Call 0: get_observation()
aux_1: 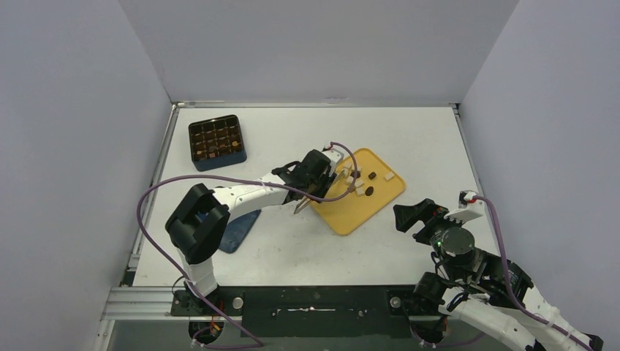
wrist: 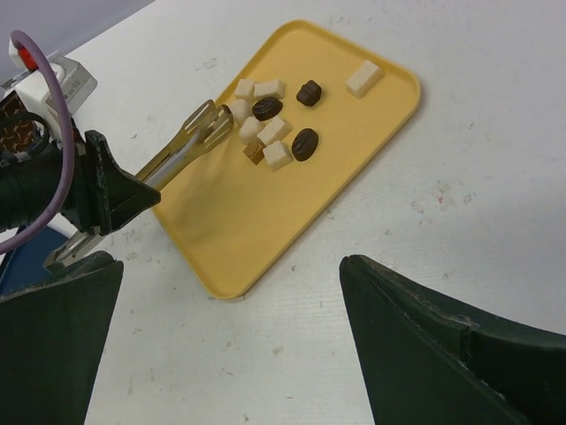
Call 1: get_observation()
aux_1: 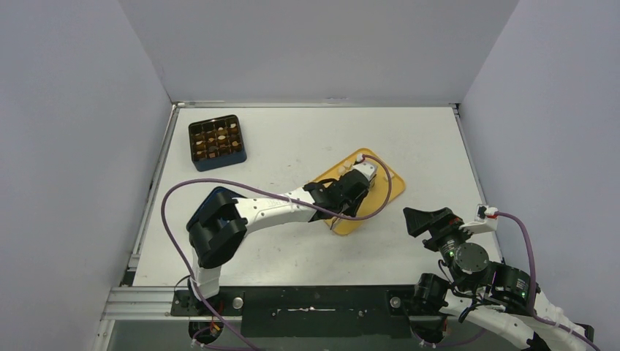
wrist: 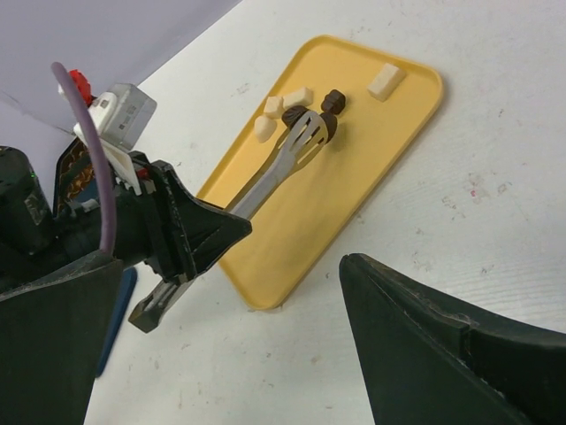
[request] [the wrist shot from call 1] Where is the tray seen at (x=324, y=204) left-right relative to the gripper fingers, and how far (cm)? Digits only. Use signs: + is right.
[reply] 9.8
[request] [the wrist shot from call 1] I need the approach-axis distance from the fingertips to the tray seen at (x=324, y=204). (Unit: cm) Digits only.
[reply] 19.0
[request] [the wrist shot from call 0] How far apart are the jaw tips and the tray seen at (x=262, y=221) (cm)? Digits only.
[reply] 27.5
